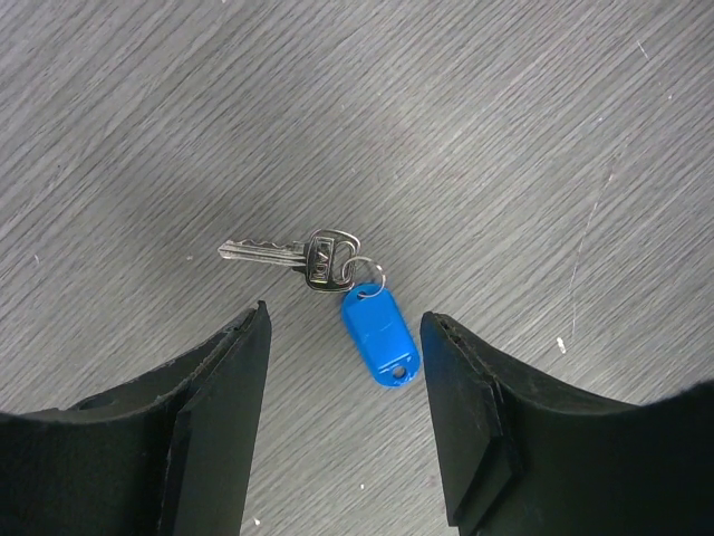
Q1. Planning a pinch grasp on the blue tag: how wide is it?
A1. 2.2 cm.

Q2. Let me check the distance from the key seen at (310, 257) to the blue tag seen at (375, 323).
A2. 3.7 cm.

